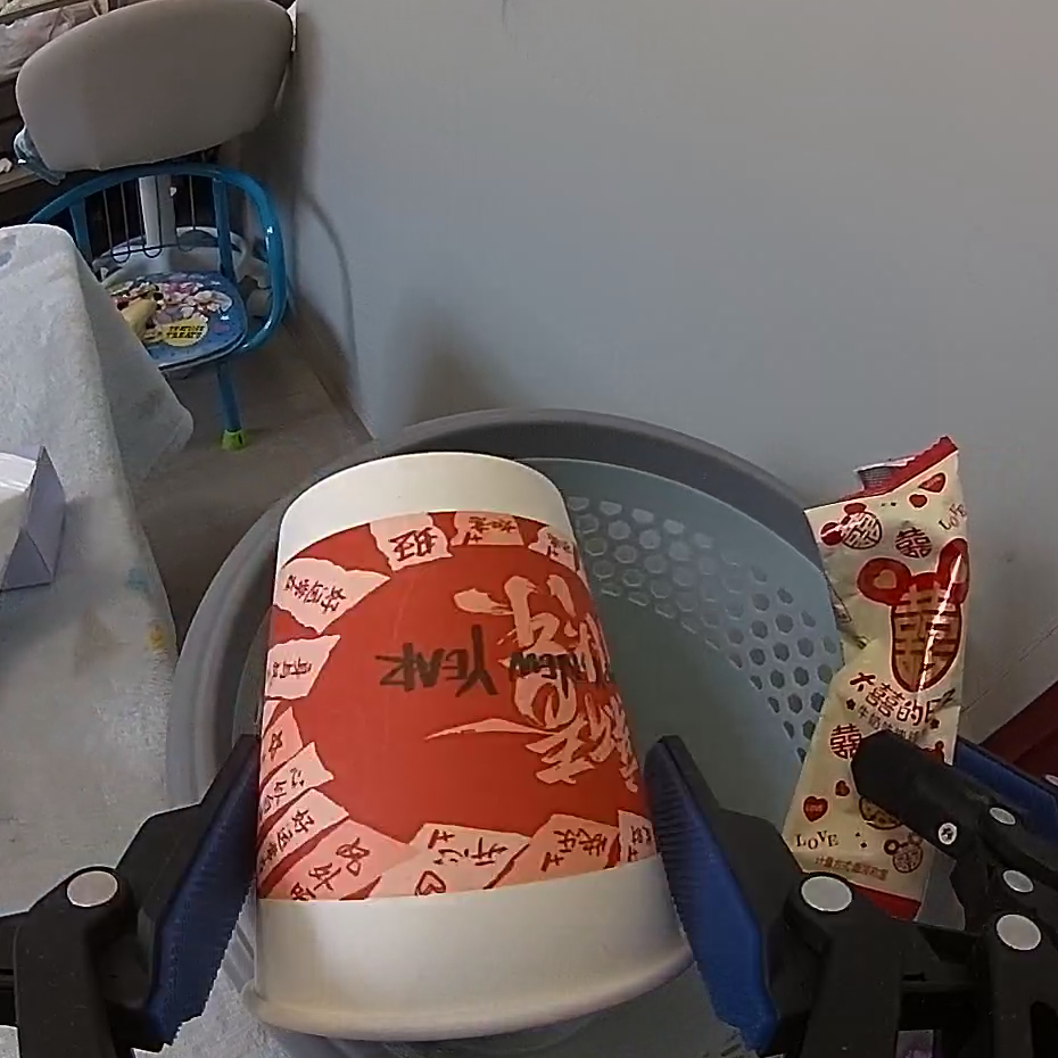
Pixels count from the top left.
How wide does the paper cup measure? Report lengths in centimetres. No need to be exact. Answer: 6
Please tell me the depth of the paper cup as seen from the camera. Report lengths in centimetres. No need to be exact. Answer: 8
